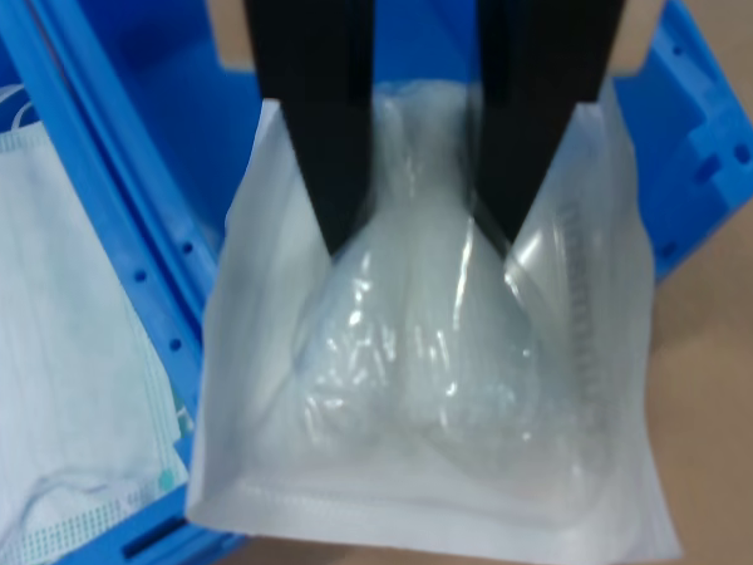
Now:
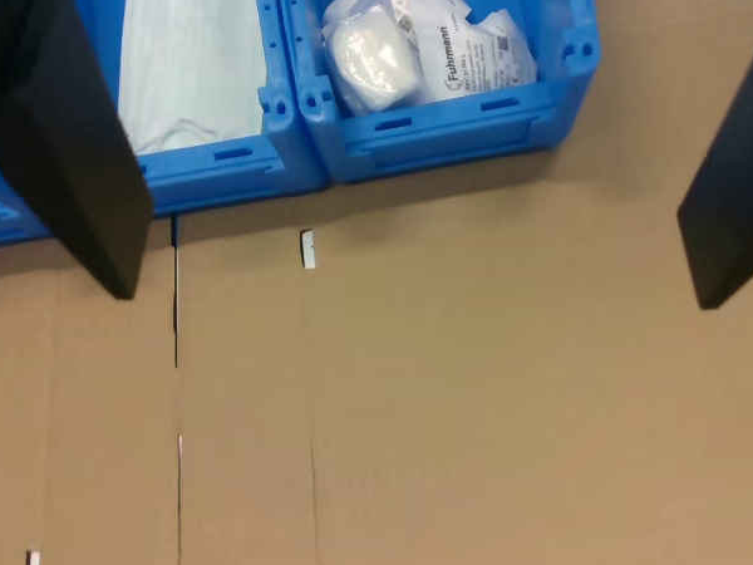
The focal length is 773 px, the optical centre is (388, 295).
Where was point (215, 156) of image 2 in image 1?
[124, 553]
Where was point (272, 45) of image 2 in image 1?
[175, 345]
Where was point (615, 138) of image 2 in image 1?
[717, 251]
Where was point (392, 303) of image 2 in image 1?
out of view
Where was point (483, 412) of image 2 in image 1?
out of view
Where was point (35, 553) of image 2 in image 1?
out of view
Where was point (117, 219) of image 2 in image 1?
on the gripper
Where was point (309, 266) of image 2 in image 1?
out of view
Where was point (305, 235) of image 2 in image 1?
out of view
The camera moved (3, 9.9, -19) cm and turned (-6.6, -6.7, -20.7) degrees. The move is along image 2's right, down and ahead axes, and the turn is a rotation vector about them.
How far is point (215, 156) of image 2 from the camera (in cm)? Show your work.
Match in image 1: (124, 553)
Lens distortion: small
With the camera's turn undone = (124, 553) rotated by (6.6, 6.7, 20.7) degrees = (171, 365)
Parallax in y = 365 − 156 = 209 px
Pixels from centre = 365 − 295 = 70 px
Depth = (focal length × move down − pixels from centre × move ahead) ÷ parallax = (773 × 9.9 − 70 × (-19)) ÷ 209 = (7652.7 − (-1330)) ÷ 209 = 8982.7 ÷ 209 = 43.0 cm
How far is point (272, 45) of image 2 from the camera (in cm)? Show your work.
Match in image 1: (175, 345)
Lens distortion: small
With the camera's turn undone = (175, 345) rotated by (6.6, 6.7, 20.7) degrees = (279, 197)
Parallax in y = 197 − 45 = 152 px
Pixels from centre = 197 − 295 = -98 px
Depth = (focal length × move down − pixels from centre × move ahead) ÷ parallax = (773 × 9.9 − (-98) × (-19)) ÷ 152 = (7652.7 − 1862) ÷ 152 = 5790.7 ÷ 152 = 38.1 cm
